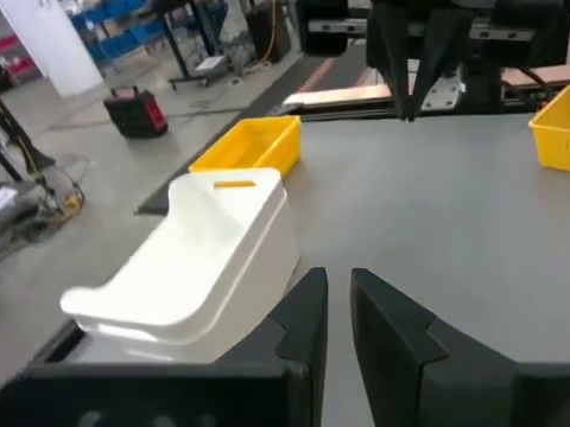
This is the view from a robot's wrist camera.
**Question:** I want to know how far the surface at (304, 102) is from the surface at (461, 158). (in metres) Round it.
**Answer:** Roughly 0.4 m

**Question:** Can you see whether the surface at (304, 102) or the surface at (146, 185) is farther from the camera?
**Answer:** The surface at (146, 185)

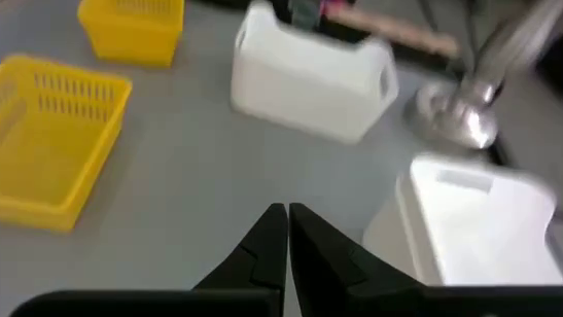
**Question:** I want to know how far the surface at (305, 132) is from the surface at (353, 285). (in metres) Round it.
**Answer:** Roughly 0.4 m

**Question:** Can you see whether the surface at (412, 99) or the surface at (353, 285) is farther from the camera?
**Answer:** The surface at (412, 99)

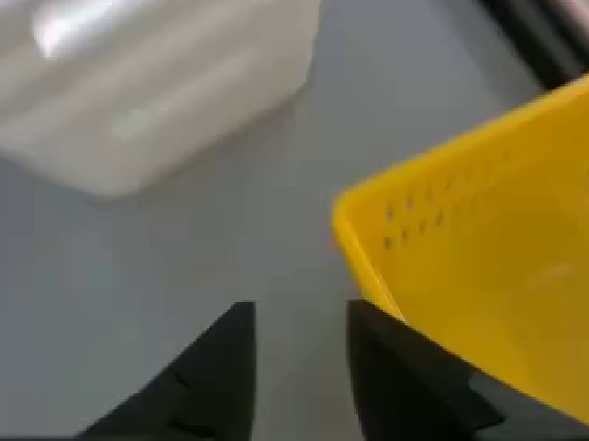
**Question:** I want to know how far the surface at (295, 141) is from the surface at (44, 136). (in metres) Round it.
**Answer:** Roughly 0.1 m

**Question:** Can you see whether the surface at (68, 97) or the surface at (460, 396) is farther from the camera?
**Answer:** The surface at (68, 97)

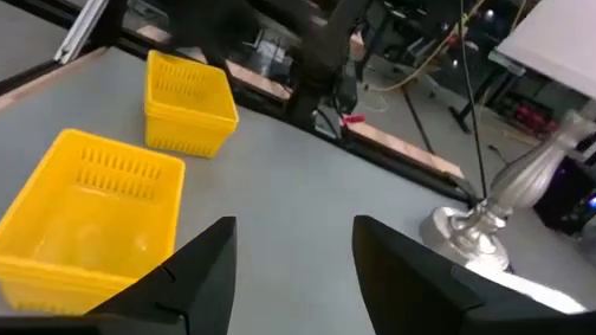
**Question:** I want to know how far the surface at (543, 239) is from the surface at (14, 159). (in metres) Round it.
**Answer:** Roughly 3.4 m

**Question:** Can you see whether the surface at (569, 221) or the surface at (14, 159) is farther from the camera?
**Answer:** The surface at (569, 221)

